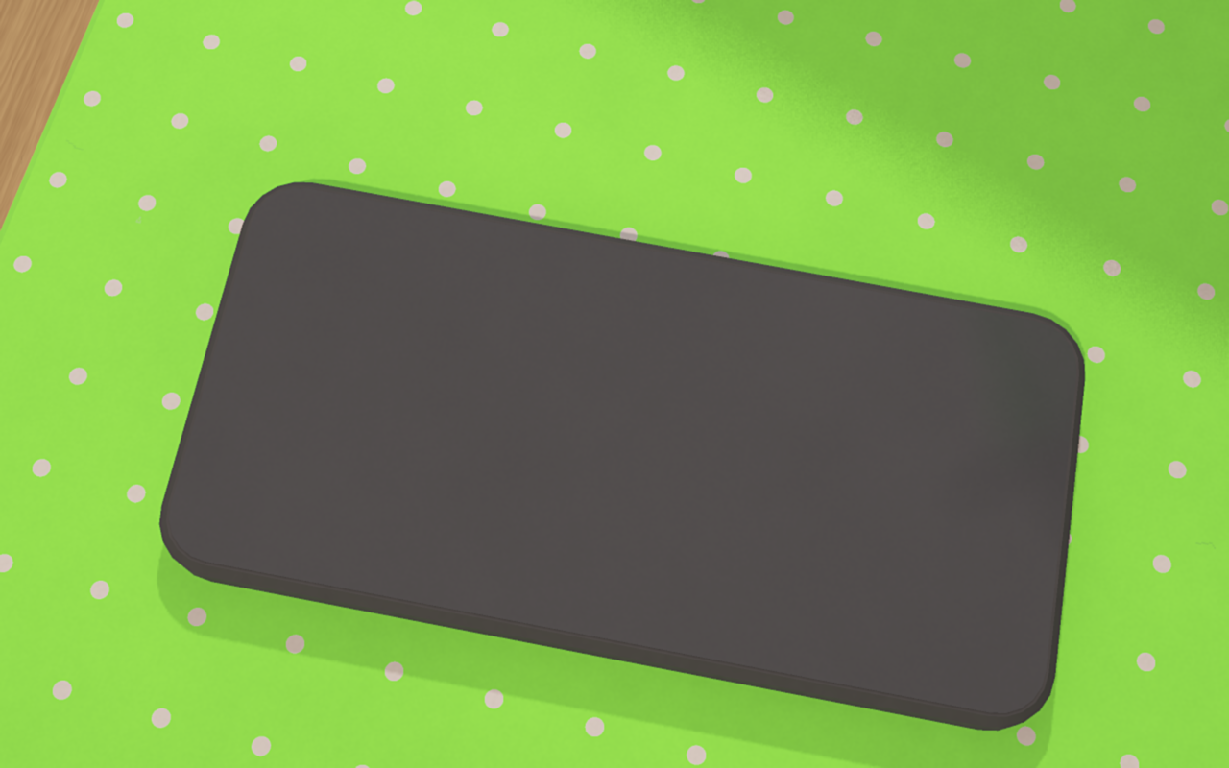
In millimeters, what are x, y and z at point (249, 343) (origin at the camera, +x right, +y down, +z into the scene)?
(-60, -7, 256)

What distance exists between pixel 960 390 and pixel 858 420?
0.018 m

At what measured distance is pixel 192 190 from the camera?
27.3cm

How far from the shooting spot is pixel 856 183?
276mm

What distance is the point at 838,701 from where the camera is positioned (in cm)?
24.4

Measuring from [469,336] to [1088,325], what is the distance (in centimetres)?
10.6

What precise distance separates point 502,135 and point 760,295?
5.6cm

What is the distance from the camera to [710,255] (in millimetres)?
264

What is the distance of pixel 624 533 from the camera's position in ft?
0.811

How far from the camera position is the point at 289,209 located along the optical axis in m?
0.264

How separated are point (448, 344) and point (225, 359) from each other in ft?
0.120

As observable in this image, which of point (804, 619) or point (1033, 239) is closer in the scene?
point (804, 619)

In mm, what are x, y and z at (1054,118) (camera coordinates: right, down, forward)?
(79, -48, 280)

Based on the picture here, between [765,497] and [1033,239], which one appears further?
[1033,239]

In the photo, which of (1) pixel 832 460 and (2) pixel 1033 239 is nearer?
(1) pixel 832 460

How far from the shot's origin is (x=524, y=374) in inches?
10.04

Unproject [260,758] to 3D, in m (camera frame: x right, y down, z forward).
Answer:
(-0.055, 0.059, 0.244)

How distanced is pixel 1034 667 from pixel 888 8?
0.403 feet

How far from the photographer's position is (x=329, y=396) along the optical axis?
0.831 feet

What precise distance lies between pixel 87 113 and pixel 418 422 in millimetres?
86

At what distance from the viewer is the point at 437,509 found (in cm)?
24.8
